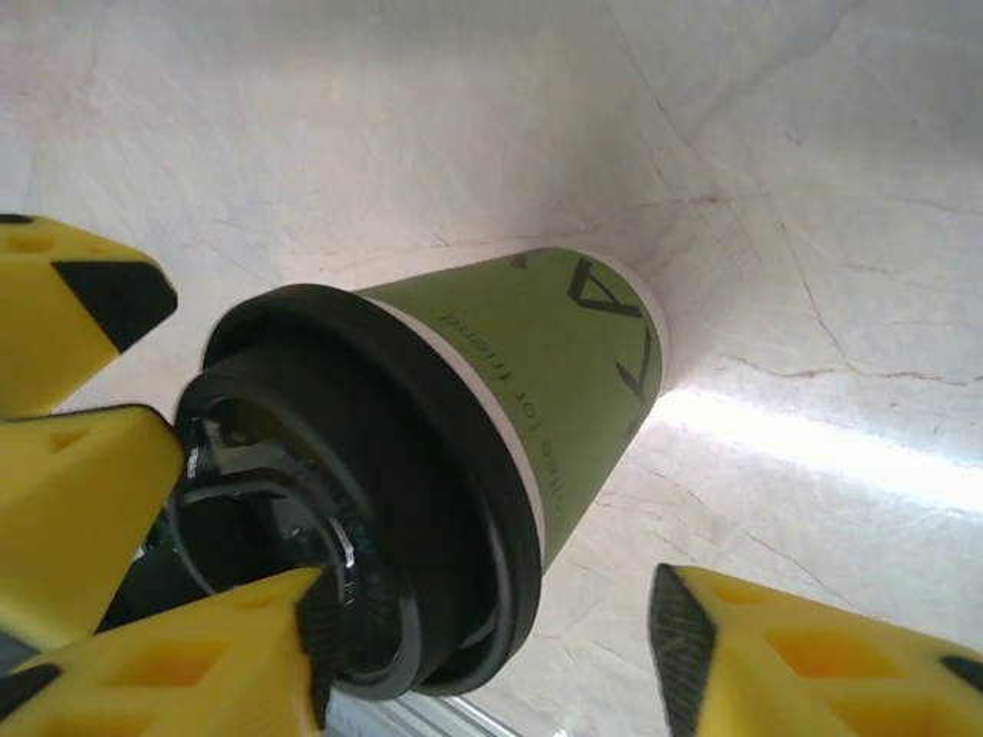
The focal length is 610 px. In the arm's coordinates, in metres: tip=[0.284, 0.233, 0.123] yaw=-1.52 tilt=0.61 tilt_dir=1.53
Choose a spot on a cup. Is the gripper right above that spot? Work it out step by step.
Cup: pixel (553, 353)
Going straight down, the gripper lands at: (527, 562)
Offset right in the picture ≈ -0.016 m (measured in the arm's xy plane; from this camera angle, the point appears right of the landing spot)
Offset up in the picture ≈ 0.022 m
Picture right, in the arm's axes = (cos(yaw), sin(yaw)) = (cos(-1.52), sin(-1.52)) = (0.051, -0.999)
Picture up, in the arm's axes = (-sin(yaw), cos(yaw)) = (0.999, 0.051)
Move = offset right × picture right + offset up × picture up = -0.016 × (0.051, -0.999) + 0.022 × (0.999, 0.051) = (0.021, 0.017) m
Goal = tip + move = (0.284, 0.233) + (0.021, 0.017) = (0.305, 0.250) m
Distance to move = √(0.021² + 0.017²) = 0.027 m
Lined up (within 0.02 m)? 0.027 ≥ 0.02, so no
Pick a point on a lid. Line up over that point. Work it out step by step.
Lid: pixel (384, 461)
Going straight down, the gripper lands at: (527, 562)
Offset right in the picture ≈ -0.019 m
Offset up in the picture ≈ 0.019 m
Picture right, in the arm's axes = (cos(yaw), sin(yaw)) = (cos(-1.52), sin(-1.52)) = (0.051, -0.999)
Picture up, in the arm's axes = (-sin(yaw), cos(yaw)) = (0.999, 0.051)
Move = offset right × picture right + offset up × picture up = -0.019 × (0.051, -0.999) + 0.019 × (0.999, 0.051) = (0.018, 0.020) m
Goal = tip + move = (0.284, 0.233) + (0.018, 0.020) = (0.302, 0.253) m
Distance to move = √(0.018² + 0.020²) = 0.027 m
Lined up already (within 0.02 m)? 0.027 ≥ 0.02, so no
